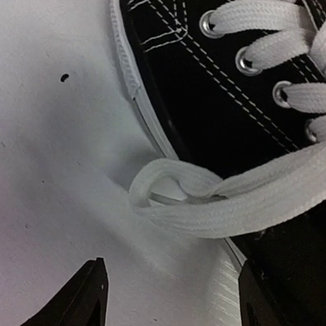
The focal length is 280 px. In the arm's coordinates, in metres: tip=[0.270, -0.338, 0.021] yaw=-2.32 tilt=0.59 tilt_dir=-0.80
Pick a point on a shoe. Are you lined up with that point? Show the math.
Shoe: pixel (250, 126)
Going straight down, the gripper lands at: (177, 255)
Error right in the picture ≈ 0.023 m
Error up in the picture ≈ 0.052 m
Picture right, in the arm's axes = (cos(yaw), sin(yaw)) = (cos(-2.32), sin(-2.32)) = (-0.681, -0.732)
Picture up, in the arm's axes = (-sin(yaw), cos(yaw)) = (0.732, -0.681)
Move = error right * picture right + error up * picture up = 0.023 * (-0.681, -0.732) + 0.052 * (0.732, -0.681) = (0.022, -0.052) m
Target = tip + move = (0.270, -0.338) + (0.022, -0.052) = (0.292, -0.390) m
Distance to move = sqrt(0.022^2 + (-0.052)^2) = 0.056 m
Lined up (within 0.02 m)? 0.056 >= 0.02, so no
